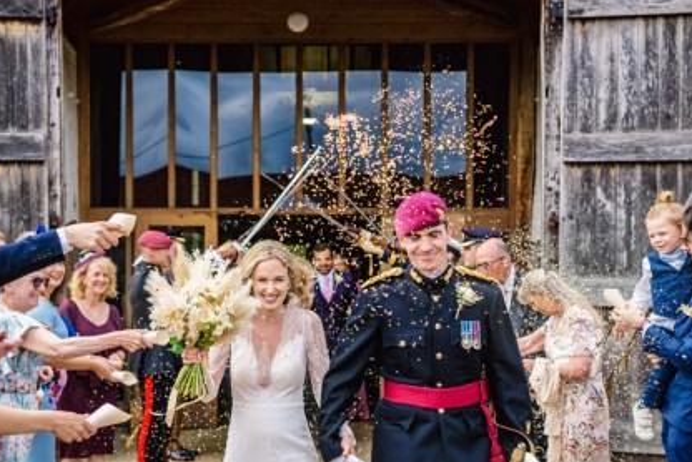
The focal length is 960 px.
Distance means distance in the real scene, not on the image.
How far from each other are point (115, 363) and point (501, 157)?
26.8ft

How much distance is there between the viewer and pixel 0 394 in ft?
16.9

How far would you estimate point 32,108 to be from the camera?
30.8 ft

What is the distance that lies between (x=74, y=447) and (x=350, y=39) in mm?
7105

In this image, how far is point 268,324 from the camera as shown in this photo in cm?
529

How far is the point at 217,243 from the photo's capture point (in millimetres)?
12407

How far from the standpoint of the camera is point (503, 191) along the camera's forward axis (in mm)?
12442

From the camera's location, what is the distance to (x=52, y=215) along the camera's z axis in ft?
31.0

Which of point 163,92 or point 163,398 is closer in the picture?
point 163,398

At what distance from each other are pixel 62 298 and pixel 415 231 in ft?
20.9

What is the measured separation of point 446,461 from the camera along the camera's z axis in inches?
167

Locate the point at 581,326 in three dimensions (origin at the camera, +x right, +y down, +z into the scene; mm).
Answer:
(1463, 596, 5972)

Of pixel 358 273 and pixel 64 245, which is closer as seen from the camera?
pixel 64 245

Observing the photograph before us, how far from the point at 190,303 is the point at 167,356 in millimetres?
3267

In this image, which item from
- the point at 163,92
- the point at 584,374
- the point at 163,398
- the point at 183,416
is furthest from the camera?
the point at 163,92

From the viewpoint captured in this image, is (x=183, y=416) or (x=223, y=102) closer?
(x=183, y=416)

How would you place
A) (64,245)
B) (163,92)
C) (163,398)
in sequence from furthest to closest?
(163,92)
(163,398)
(64,245)

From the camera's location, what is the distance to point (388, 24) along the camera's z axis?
12.3 metres

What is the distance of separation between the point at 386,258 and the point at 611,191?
239 centimetres

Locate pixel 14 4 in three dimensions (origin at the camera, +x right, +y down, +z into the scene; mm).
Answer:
(-3251, -2223, 9331)

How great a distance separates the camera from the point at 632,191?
9244 millimetres

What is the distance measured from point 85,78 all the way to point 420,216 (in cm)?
870

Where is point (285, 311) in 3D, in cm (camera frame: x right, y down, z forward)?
(-34, 45, 536)
